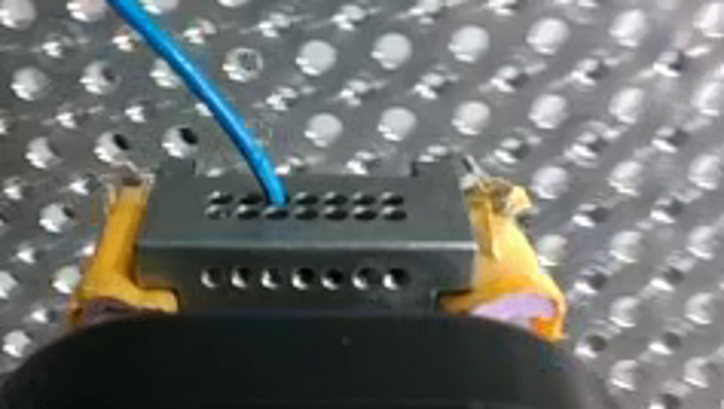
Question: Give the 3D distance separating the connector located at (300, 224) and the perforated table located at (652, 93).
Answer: about 0.15 meters

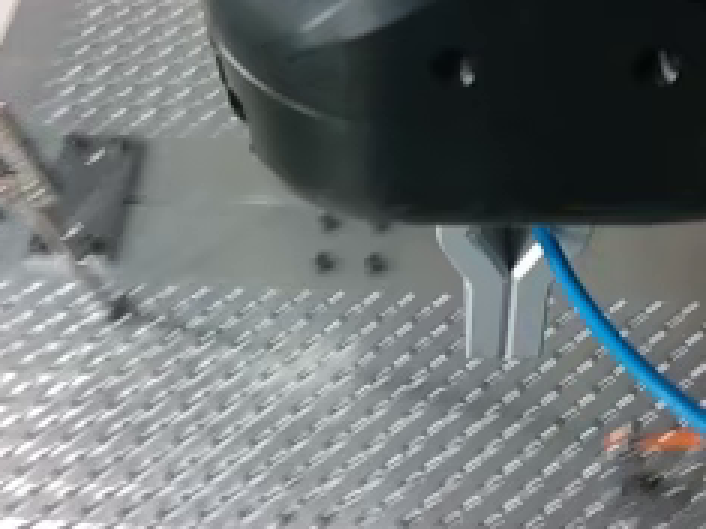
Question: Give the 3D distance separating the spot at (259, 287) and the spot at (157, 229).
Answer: about 0.08 meters

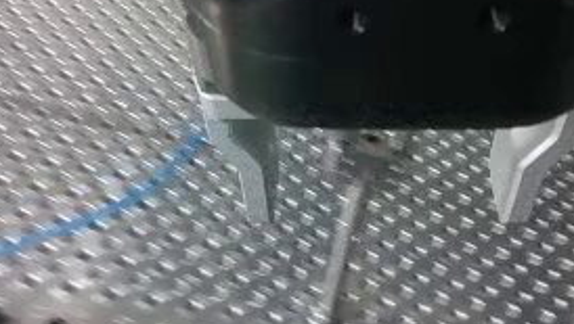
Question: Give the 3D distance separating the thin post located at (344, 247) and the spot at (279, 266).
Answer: about 0.07 meters

